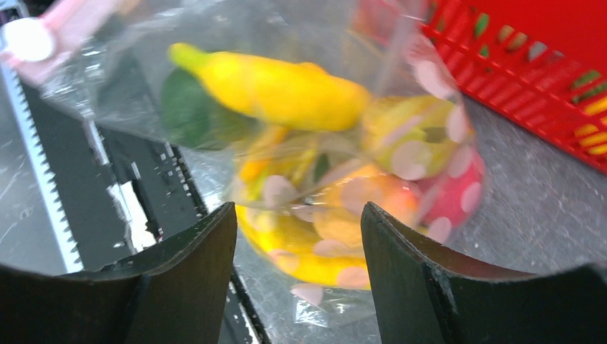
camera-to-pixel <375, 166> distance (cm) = 18
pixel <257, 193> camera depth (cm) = 18
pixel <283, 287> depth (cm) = 29
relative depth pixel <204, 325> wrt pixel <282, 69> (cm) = -6
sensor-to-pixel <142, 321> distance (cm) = 6
